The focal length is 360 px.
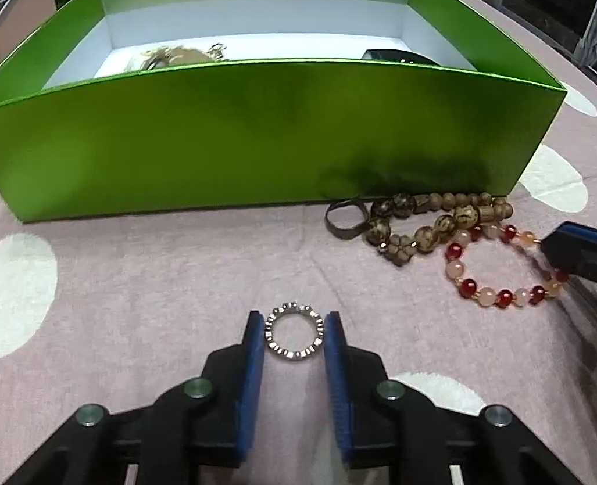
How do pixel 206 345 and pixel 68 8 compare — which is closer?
pixel 206 345

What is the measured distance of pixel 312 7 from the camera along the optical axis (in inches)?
10.07

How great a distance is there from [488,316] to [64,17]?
30.6 centimetres

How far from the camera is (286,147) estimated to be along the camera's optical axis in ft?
0.44

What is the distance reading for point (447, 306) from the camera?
0.456ft

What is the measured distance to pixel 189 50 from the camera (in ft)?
0.64

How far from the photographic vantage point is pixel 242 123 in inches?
4.82

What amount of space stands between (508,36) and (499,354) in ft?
0.54

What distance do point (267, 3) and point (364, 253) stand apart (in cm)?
23.2

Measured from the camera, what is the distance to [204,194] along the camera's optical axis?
15.2cm

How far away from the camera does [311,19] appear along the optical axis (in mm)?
266

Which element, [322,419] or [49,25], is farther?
[49,25]

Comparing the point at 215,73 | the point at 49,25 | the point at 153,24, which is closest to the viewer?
the point at 215,73

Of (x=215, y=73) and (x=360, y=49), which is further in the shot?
(x=360, y=49)

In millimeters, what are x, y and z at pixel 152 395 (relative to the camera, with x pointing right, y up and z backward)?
(-52, -55, -112)

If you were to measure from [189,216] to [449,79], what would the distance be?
124 millimetres

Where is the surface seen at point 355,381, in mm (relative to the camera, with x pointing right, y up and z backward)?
(14, -35, -84)

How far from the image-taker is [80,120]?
4.26 inches

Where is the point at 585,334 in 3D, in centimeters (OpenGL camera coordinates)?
(14.2, -4.7, -13.0)

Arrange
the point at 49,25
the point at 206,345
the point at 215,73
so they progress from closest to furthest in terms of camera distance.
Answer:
the point at 215,73 → the point at 206,345 → the point at 49,25

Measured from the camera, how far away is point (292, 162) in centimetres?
14.2

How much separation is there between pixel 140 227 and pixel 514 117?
17.6 cm

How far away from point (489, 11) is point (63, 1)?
174.5 cm
